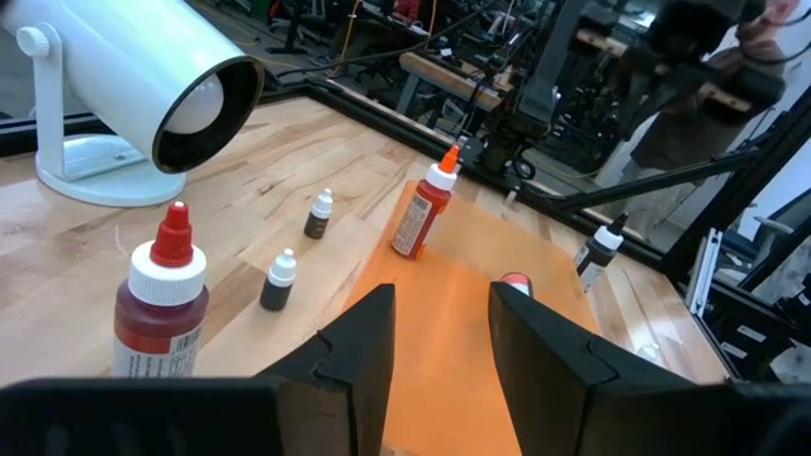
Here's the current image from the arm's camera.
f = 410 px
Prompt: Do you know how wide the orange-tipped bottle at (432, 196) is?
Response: 1.2 inches

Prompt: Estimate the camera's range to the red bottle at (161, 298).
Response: 6.3 inches

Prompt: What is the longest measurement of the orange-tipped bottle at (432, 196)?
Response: 4.8 inches

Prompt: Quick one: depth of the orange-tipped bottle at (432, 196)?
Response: 15.3 inches

